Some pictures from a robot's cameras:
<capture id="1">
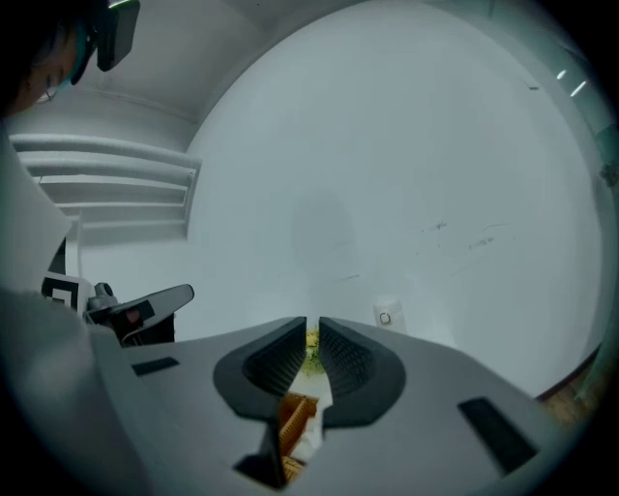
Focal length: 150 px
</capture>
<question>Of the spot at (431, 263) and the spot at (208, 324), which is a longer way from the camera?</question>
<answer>the spot at (208, 324)</answer>
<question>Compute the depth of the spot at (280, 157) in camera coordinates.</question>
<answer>51.0 cm</answer>
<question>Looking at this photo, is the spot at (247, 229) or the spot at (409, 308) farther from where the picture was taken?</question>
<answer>the spot at (247, 229)</answer>
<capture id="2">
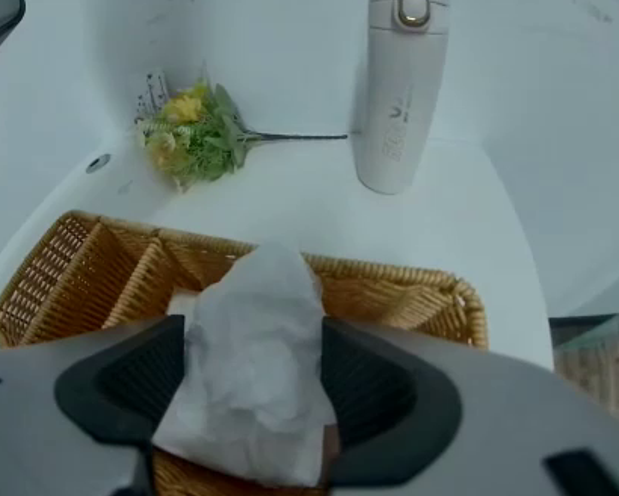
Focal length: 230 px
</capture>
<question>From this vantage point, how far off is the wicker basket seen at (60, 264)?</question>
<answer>13.4 cm</answer>
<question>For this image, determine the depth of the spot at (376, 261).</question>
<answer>21.1 cm</answer>
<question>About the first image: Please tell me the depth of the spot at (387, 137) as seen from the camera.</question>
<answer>32.6 cm</answer>
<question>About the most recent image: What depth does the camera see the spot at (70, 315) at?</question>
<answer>10.8 cm</answer>
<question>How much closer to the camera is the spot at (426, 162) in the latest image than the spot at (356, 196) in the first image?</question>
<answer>11.5 cm</answer>
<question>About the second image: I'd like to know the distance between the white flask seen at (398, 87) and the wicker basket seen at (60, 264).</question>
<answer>33.1 cm</answer>
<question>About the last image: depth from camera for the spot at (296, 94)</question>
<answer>26.9 cm</answer>
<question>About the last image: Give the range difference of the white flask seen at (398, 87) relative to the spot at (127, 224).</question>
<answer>2.4 cm</answer>
